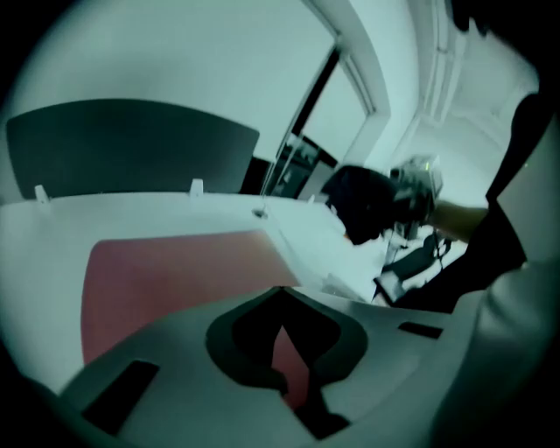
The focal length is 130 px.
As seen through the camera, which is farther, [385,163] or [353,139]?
[385,163]

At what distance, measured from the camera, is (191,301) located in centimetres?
17.3

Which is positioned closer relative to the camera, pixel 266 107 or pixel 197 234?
pixel 197 234

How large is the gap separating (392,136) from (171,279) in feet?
6.437

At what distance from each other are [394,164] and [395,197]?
7.076 feet

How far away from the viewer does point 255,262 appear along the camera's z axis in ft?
0.973

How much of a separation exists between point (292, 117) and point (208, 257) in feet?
2.289

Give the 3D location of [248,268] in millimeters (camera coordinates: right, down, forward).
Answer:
(-70, 99, 276)

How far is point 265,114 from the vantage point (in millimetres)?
472

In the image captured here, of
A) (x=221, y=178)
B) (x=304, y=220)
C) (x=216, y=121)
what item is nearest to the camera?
(x=216, y=121)

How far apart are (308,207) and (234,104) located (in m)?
0.588

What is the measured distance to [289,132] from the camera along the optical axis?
0.600m

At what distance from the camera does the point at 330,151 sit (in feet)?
3.113

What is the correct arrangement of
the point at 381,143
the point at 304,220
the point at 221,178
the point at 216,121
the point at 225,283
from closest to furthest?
1. the point at 225,283
2. the point at 216,121
3. the point at 221,178
4. the point at 304,220
5. the point at 381,143

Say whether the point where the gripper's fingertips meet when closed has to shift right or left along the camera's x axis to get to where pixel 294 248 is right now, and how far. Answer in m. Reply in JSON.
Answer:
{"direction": "right", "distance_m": 0.035}

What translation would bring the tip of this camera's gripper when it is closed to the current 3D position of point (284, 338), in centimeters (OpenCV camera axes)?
(0.0, 15.2, 8.2)

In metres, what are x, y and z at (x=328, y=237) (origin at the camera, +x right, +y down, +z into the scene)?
(0.212, 0.064, 0.560)

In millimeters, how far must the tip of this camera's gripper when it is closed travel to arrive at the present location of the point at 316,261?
314

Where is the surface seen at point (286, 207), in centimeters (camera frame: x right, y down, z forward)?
(2.8, -7.0, 59.4)

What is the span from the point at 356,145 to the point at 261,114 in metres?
0.987

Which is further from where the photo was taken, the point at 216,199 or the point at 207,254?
the point at 216,199

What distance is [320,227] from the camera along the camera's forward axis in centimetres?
60.1

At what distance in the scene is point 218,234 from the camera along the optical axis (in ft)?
1.007

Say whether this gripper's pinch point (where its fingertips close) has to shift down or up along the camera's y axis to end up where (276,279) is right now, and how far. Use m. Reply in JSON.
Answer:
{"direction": "down", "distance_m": 0.075}

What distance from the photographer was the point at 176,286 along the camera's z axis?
0.579 feet

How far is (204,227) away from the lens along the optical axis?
0.999 feet

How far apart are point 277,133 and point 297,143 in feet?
0.663
